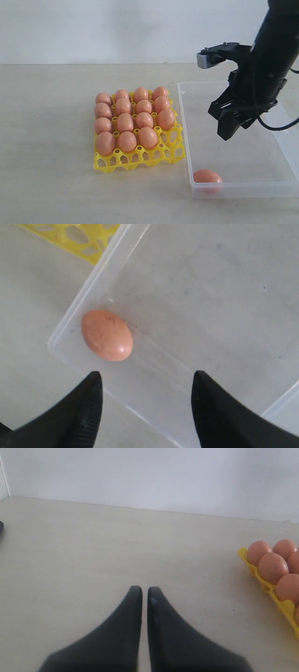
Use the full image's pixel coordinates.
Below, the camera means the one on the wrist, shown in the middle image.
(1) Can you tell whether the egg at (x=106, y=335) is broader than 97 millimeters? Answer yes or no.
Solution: No
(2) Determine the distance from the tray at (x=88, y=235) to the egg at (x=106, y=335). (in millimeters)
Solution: 108
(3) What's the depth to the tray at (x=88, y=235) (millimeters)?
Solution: 238
